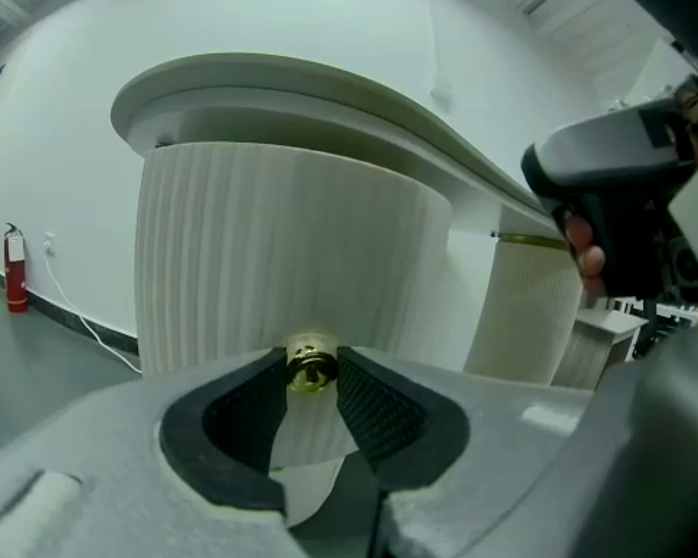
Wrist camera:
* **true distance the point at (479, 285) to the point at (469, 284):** 5.9 cm
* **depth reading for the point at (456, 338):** 94.2 cm
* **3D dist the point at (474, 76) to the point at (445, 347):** 123.8 cm
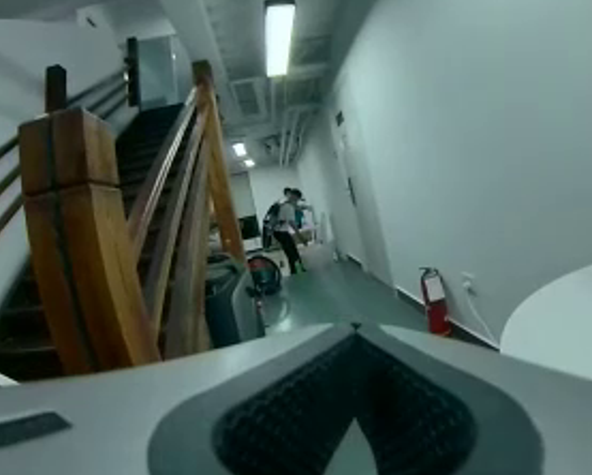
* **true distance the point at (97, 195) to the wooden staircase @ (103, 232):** 6.7 cm
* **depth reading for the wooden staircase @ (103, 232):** 58.8 cm
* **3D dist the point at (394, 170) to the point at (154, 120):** 366.7 cm
